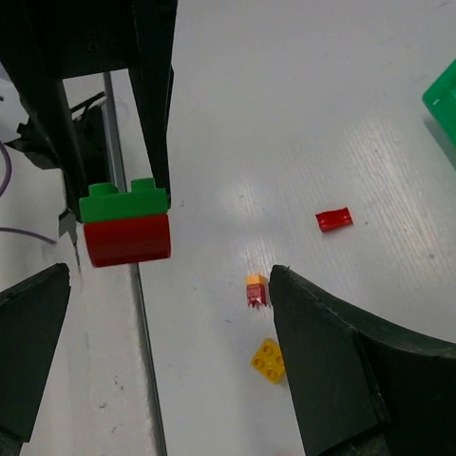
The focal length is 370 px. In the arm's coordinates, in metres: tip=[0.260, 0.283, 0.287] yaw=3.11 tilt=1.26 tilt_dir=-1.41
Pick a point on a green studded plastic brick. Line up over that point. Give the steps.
Green studded plastic brick: at (104, 204)
Going straight down, the gripper lands at: (168, 272)
Offset right in the image: about -0.008 m
Offset up in the image: about 0.020 m
Image right, in the arm's axes = (cos(yaw), sin(yaw)) = (cos(3.11), sin(3.11)) = (-1.000, 0.032)
Image up, in the arm's axes = (-sin(yaw), cos(yaw)) = (-0.032, -1.000)
Move = offset right * image right + offset up * image up = -0.008 * (-1.000, 0.032) + 0.020 * (-0.032, -1.000) = (0.007, -0.020) m
New position = tip + move = (0.260, 0.283) + (0.007, -0.020) = (0.267, 0.263) m
Length of the move = sqrt(0.007^2 + (-0.020)^2) = 0.021 m
Lined up to begin with (within 0.02 m)? 0.021 >= 0.02, so no
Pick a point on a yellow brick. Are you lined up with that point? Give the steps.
Yellow brick: at (267, 361)
Going straight down, the gripper lands at: (168, 272)
Offset right in the image: about -0.049 m, after correcting for the viewing angle (in raw pixels, the point is right of the landing spot)
Offset up in the image: about -0.039 m
Image right, in the arm's axes = (cos(yaw), sin(yaw)) = (cos(3.11), sin(3.11)) = (-1.000, 0.032)
Image up, in the arm's axes = (-sin(yaw), cos(yaw)) = (-0.032, -1.000)
Move = offset right * image right + offset up * image up = -0.049 * (-1.000, 0.032) + (-0.039) * (-0.032, -1.000) = (0.050, 0.037) m
New position = tip + move = (0.260, 0.283) + (0.050, 0.037) = (0.310, 0.320) m
Length of the move = sqrt(0.050^2 + 0.037^2) = 0.062 m
Lined up (within 0.02 m)? 0.062 >= 0.02, so no
